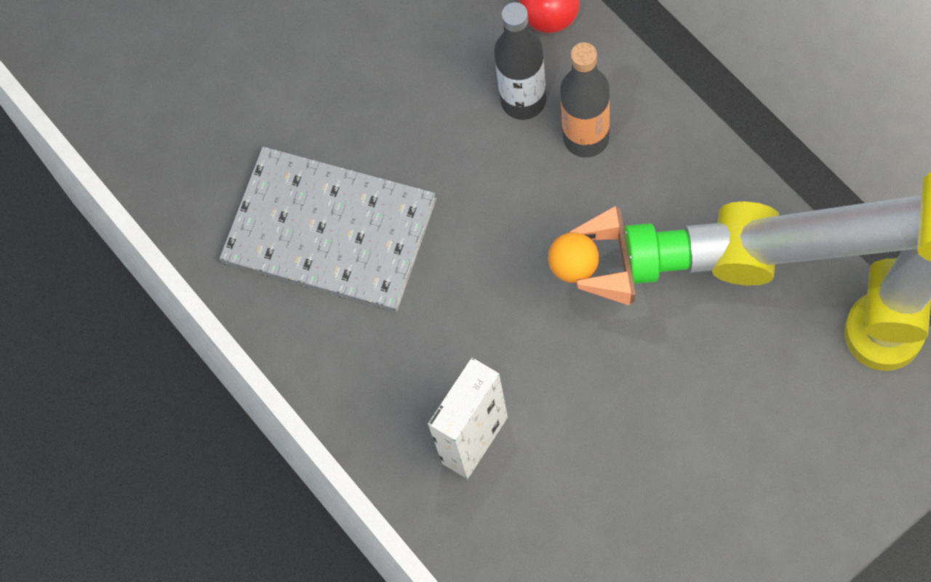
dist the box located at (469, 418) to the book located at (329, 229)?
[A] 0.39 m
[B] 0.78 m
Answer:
A
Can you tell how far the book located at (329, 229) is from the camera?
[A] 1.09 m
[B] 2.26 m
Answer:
B
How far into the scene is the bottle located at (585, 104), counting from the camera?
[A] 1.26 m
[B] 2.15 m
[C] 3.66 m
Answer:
B
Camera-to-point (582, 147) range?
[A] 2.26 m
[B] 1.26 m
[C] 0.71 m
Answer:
A
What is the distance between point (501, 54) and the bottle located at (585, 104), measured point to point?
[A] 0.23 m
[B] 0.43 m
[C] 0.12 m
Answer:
C
